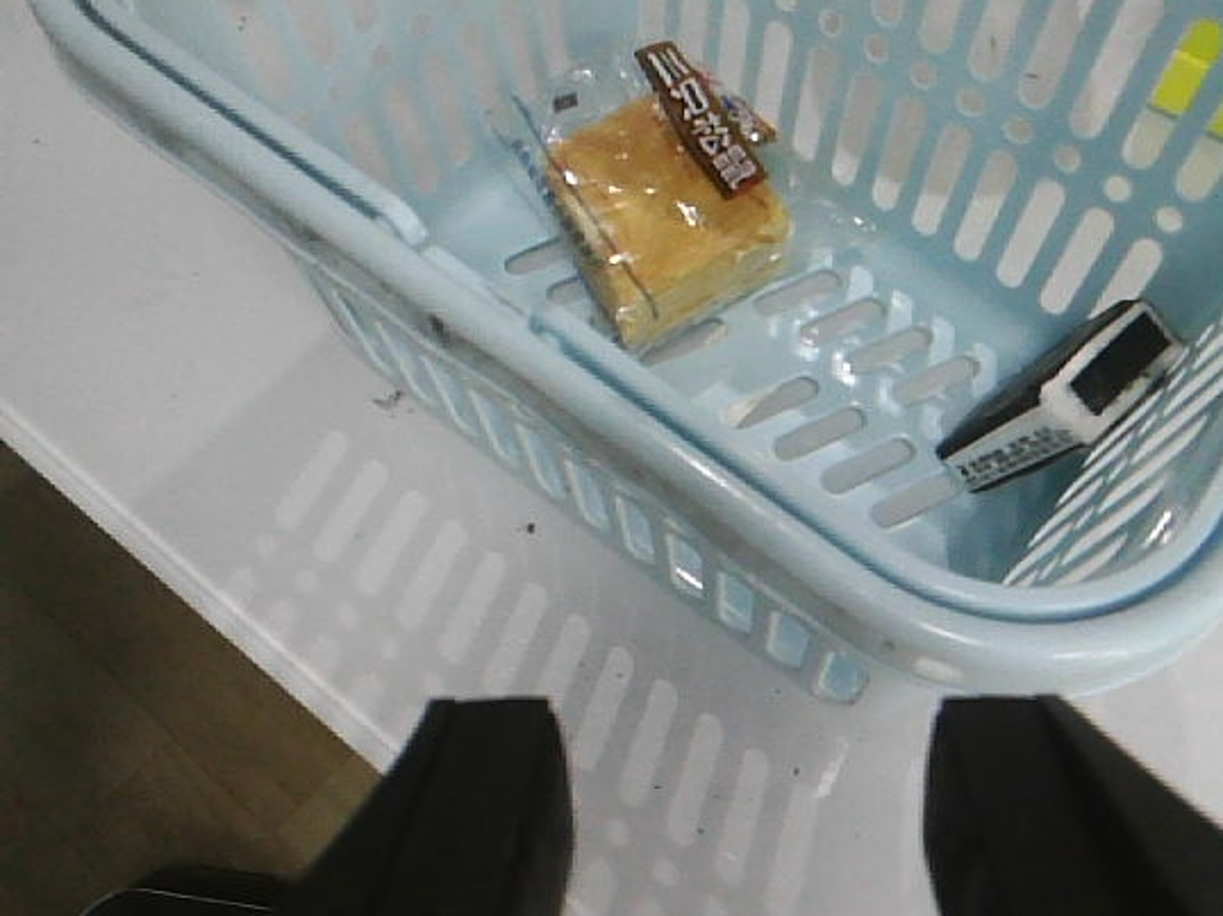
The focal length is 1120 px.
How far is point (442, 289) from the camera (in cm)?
22.3
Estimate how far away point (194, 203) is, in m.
0.456
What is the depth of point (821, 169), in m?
0.445
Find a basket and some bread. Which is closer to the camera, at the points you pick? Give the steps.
Basket: pixel (1205, 137), depth ≈ 33.6 cm
Bread: pixel (669, 251), depth ≈ 39.8 cm
Depths: 33.6 < 39.8
Closer: basket
